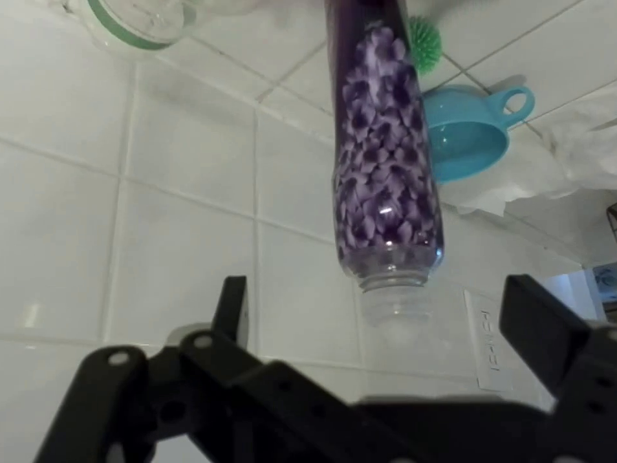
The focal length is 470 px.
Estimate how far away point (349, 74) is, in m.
0.215
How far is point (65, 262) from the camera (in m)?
0.276
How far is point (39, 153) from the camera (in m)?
0.286
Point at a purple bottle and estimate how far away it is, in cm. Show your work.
Pixel: (388, 213)
Opposite edges: (336, 145), (428, 137)
Apparent size = sqrt((428 - 336)^2 + (145 - 137)^2) = 92 px
Real size ≈ 3.9 cm
Distance = focal length * real size / apparent size = 470 * 3.9 / 92 = 19.9 cm
